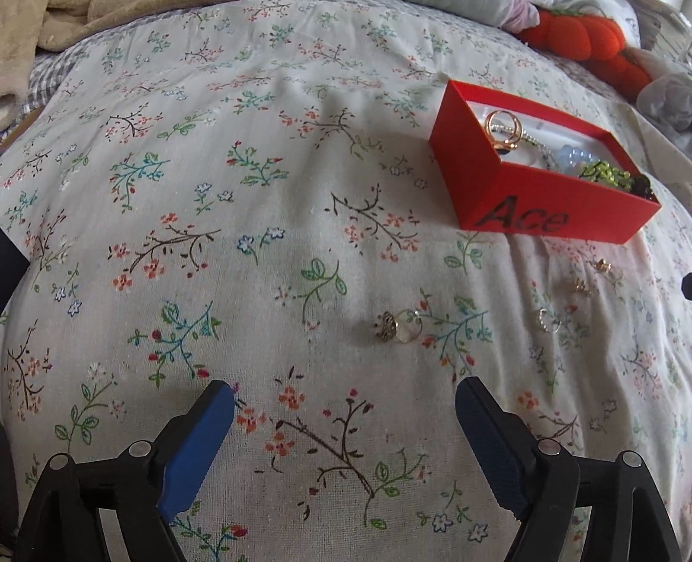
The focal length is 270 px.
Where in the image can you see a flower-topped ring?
(398,327)

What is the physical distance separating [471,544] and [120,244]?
8.81 inches

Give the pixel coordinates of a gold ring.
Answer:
(501,127)

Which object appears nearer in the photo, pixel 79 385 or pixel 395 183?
pixel 79 385

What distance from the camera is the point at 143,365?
0.115m

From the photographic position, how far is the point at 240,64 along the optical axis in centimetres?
28.0

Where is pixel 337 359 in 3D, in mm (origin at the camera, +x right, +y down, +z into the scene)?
(-4, 29, 135)

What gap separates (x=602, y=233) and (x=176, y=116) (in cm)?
34.6

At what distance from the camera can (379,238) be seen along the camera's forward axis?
6.56 inches

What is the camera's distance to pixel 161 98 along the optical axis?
21.1 centimetres

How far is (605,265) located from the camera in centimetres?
18.0

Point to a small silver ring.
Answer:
[548, 320]

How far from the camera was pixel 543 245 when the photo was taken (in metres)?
0.187

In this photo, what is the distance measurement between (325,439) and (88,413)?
107mm

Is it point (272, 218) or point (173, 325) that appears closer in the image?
point (173, 325)

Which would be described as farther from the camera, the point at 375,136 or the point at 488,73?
the point at 488,73

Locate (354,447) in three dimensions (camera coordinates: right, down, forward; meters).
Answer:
(0.003, 0.062, 0.116)

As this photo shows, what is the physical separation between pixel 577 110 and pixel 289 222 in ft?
1.677

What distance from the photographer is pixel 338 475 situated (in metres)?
0.108

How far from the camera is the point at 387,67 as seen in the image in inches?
12.45

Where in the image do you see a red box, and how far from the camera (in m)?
(532,216), 0.173 m
